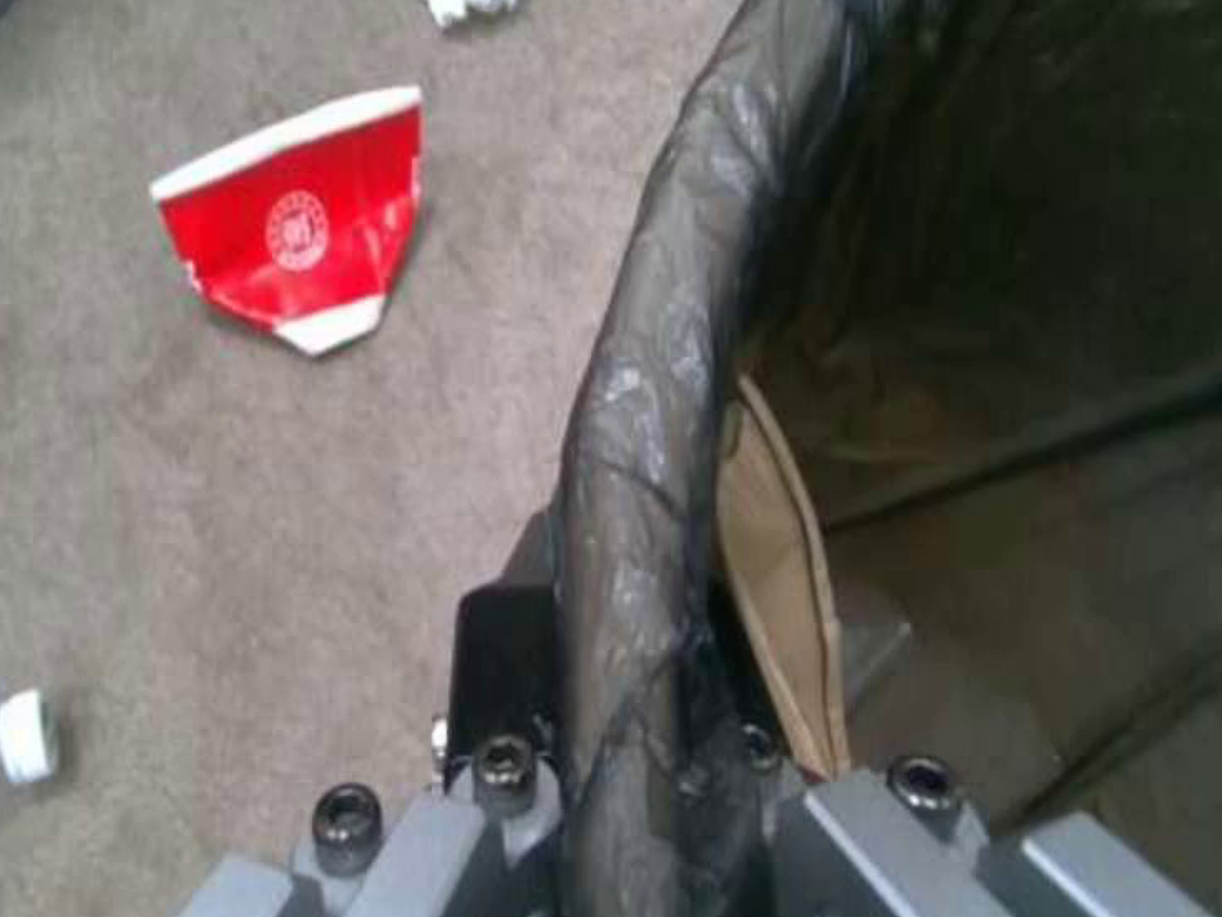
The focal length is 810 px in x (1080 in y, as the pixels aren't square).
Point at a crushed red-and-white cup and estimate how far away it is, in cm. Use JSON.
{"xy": [288, 220], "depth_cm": 48.5}
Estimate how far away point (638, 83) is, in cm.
62.1
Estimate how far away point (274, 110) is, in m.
0.58
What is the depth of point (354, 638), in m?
0.44
